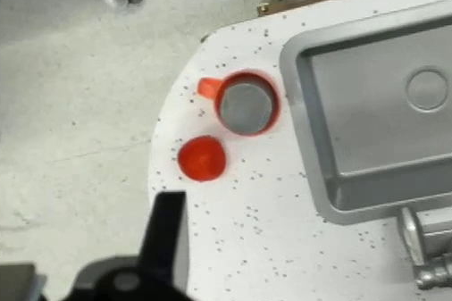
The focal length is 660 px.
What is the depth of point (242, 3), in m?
1.127
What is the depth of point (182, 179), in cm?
63.4
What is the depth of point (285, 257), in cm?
64.4
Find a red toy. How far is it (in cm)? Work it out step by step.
Pixel: (202, 159)
Endpoints: (181, 170), (224, 148)
Span in the image = √((224 − 181)² + (170 − 148)²) = 48 px
Physical span ≈ 4.3 cm
Depth = focal length × physical span ÷ span in the image = 660 × 4.3 ÷ 48 = 59.1 cm
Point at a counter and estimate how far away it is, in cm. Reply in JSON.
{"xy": [259, 263], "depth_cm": 65.0}
